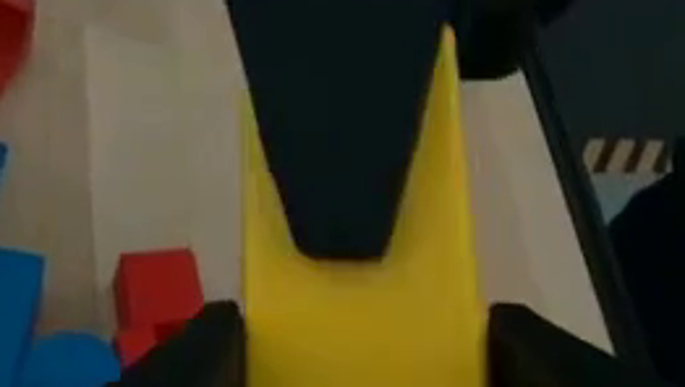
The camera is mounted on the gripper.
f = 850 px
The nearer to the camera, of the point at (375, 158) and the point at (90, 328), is the point at (375, 158).
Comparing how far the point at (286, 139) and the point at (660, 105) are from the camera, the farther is the point at (660, 105).
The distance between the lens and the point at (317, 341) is 10.1 centimetres.
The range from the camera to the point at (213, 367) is 8.3 centimetres.
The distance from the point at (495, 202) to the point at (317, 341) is 35.5 centimetres.
